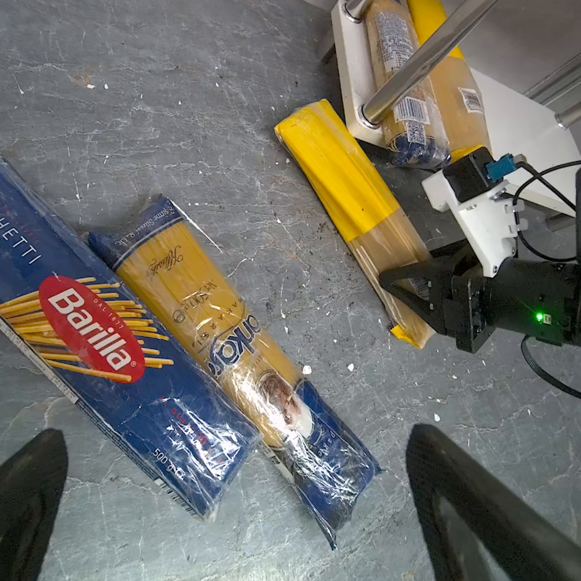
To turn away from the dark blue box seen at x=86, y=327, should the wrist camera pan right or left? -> right
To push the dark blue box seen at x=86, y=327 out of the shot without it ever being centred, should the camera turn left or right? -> right
